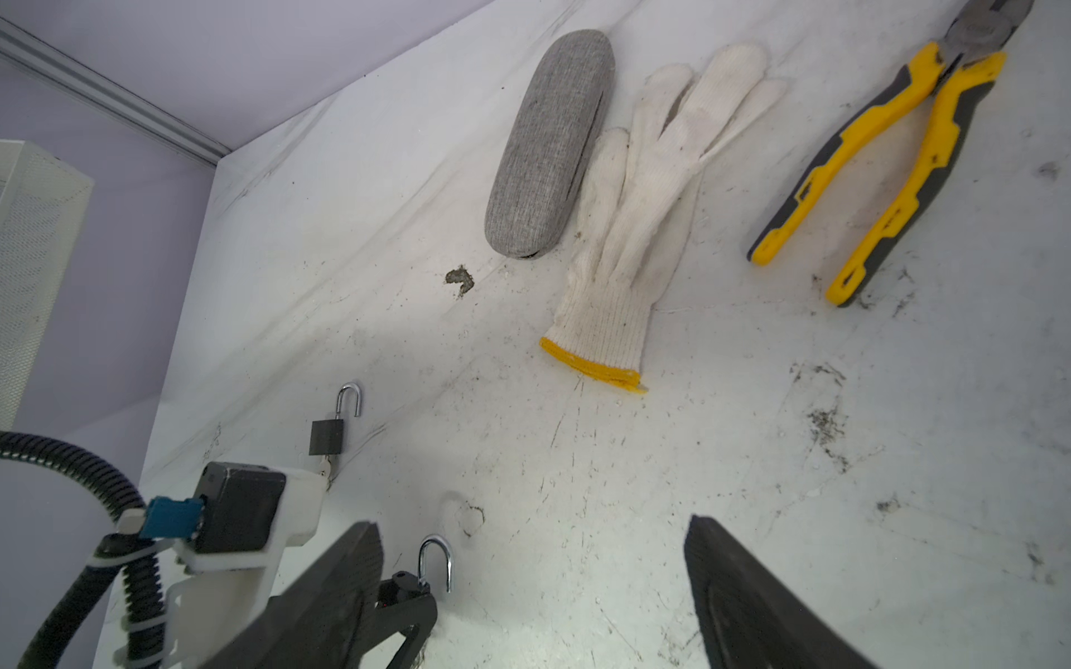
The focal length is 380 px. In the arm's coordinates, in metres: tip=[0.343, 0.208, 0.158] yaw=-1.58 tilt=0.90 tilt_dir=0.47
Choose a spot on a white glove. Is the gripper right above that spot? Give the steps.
White glove: pixel (637, 202)
Going straight down, the gripper lands at: (649, 489)
Gap right in the picture ≈ 0.014 m (measured parallel to the ground, though from here the point appears left of the landing spot)
Gap up in the picture ≈ 0.153 m
Picture right, in the arm's axes = (cos(yaw), sin(yaw)) = (cos(-1.58), sin(-1.58)) = (-0.009, -1.000)
Picture up, in the arm's axes = (-sin(yaw), cos(yaw)) = (1.000, -0.009)
Move = gap right × picture right + gap up × picture up = 0.014 × (-0.009, -1.000) + 0.153 × (1.000, -0.009) = (0.153, -0.015) m
Goal = tip + move = (0.343, 0.208) + (0.153, -0.015) = (0.496, 0.193) m
Distance to move = √(0.153² + (-0.015)²) = 0.154 m
Lined up (within 0.02 m)? 0.154 ≥ 0.02, so no
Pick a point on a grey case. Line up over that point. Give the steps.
Grey case: pixel (551, 145)
Going straight down, the gripper lands at: (649, 489)
Gap right in the picture ≈ -0.035 m
Gap up in the picture ≈ 0.201 m
Picture right, in the arm's axes = (cos(yaw), sin(yaw)) = (cos(-1.58), sin(-1.58)) = (-0.009, -1.000)
Picture up, in the arm's axes = (-sin(yaw), cos(yaw)) = (1.000, -0.009)
Move = gap right × picture right + gap up × picture up = -0.035 × (-0.009, -1.000) + 0.201 × (1.000, -0.009) = (0.201, 0.033) m
Goal = tip + move = (0.343, 0.208) + (0.201, 0.033) = (0.544, 0.241) m
Distance to move = √(0.201² + 0.033²) = 0.204 m
Already lined up (within 0.02 m)? 0.204 ≥ 0.02, so no
